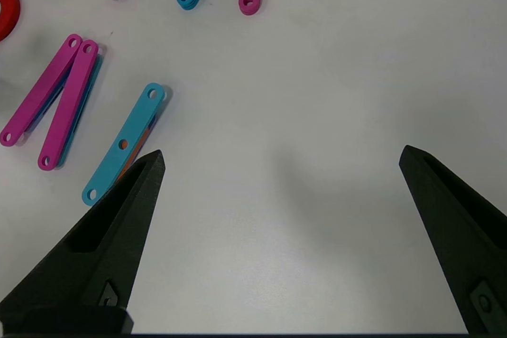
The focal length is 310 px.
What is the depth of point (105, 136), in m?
0.283
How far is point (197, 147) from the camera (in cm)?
25.7
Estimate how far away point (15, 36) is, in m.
0.334
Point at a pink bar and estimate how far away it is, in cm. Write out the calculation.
Position in the image: (79, 73)
Opposite edges: (44, 170), (92, 40)
Span in the image = √((92 - 44)² + (170 - 40)²) = 139 px
True span ≈ 12.8 cm
Depth = focal length × true span / span in the image = 310 × 12.8 / 139 = 28.5 cm
